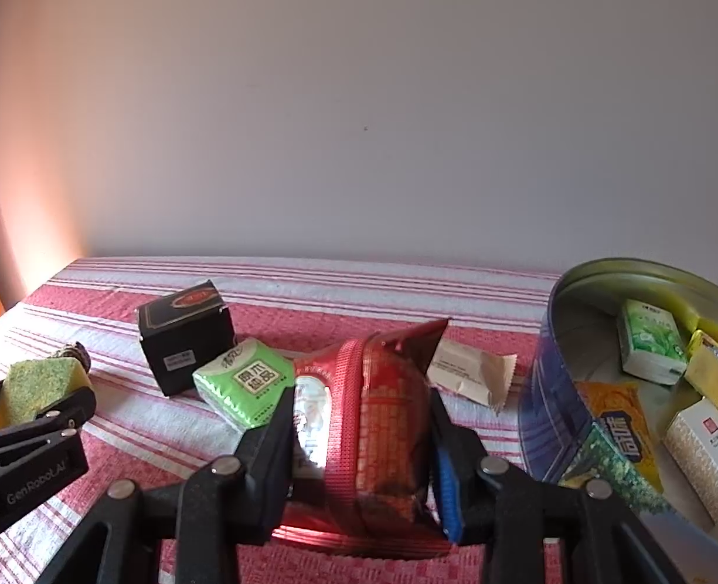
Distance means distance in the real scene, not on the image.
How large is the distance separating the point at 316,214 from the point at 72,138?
0.408 m

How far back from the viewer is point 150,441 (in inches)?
7.00

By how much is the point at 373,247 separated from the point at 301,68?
203mm

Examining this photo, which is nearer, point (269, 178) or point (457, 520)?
point (457, 520)

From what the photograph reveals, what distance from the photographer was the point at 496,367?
0.211 meters

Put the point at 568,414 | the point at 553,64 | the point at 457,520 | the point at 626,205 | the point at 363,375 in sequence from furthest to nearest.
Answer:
the point at 626,205, the point at 553,64, the point at 568,414, the point at 363,375, the point at 457,520

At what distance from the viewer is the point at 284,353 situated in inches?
9.94

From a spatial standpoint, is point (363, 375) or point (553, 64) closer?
point (363, 375)

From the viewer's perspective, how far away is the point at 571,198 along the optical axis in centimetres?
30.9

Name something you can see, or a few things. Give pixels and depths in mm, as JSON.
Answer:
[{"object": "red snack packet", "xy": [385, 428], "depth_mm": 86}, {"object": "round tin", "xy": [555, 375], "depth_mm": 139}]

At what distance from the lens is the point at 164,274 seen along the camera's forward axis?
1.225 ft

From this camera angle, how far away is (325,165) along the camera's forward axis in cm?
34.7

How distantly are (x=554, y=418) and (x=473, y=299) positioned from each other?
0.182m

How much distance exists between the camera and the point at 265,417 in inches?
6.62

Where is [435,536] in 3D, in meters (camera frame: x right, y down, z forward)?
(0.020, 0.063, 0.076)

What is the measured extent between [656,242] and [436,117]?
0.941ft

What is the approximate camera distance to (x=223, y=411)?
185 millimetres

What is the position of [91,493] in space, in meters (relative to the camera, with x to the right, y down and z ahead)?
(-0.154, 0.113, 0.138)
